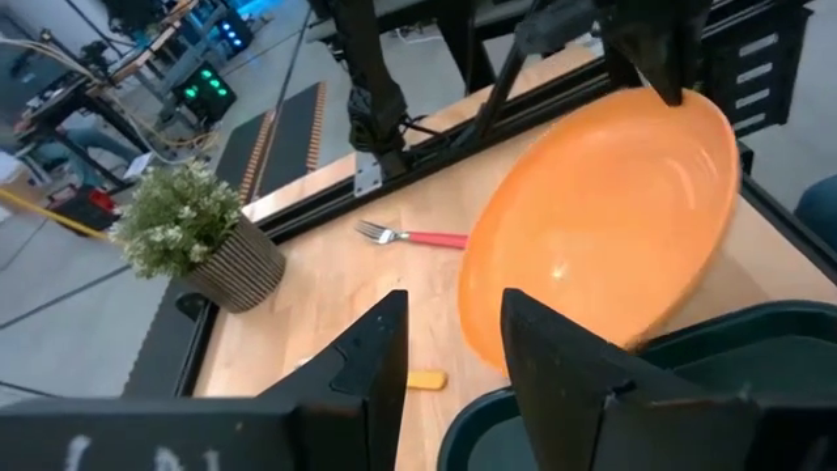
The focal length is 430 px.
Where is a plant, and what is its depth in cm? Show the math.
Pixel: (175, 224)
Endpoints: (136, 270), (211, 172)
Size in pixels = √((211 - 136)² + (270 - 172)²) = 123 px
Actual size ≈ 16.8 cm
Distance from the camera = focal length × actual size / size in pixels = 430 × 16.8 / 123 = 58.7 cm
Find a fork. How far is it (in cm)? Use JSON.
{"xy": [382, 234], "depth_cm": 62.6}
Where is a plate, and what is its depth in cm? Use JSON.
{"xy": [632, 198], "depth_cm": 30.7}
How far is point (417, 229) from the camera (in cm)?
60.6
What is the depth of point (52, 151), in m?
3.806
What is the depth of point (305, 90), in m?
3.611
